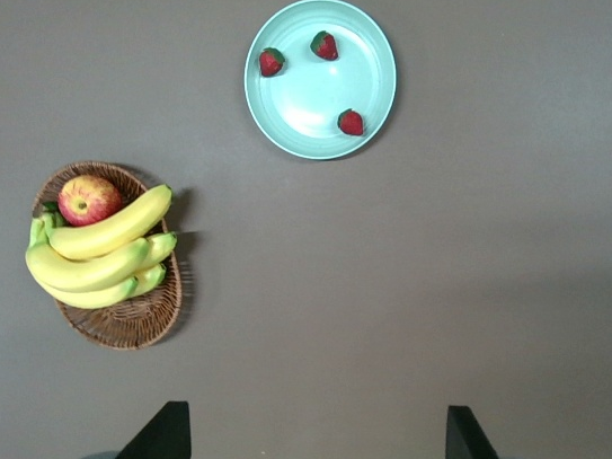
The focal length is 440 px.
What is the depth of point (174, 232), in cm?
59.6
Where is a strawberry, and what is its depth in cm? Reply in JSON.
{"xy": [324, 46], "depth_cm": 55.0}
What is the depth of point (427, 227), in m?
0.616
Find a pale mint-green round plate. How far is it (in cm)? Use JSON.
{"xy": [295, 105], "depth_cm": 59.1}
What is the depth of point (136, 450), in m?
0.117
